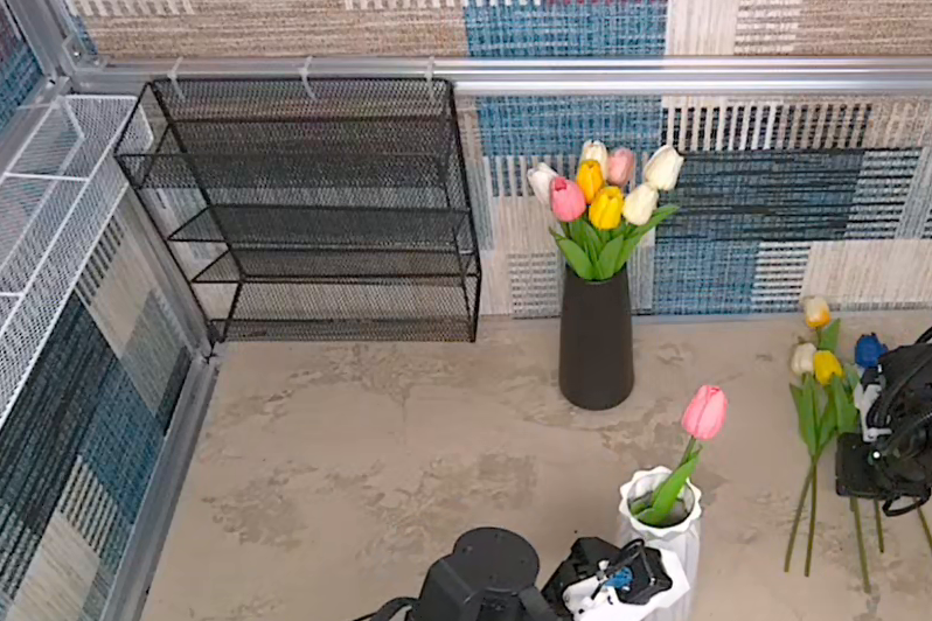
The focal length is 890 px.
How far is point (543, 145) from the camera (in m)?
1.073
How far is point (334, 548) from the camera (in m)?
1.015
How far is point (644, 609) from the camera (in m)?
0.604
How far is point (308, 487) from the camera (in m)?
1.070
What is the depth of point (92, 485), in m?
1.001
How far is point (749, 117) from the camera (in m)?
1.053
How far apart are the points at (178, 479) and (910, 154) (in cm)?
99.1
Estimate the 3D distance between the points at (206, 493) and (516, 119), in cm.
58.1
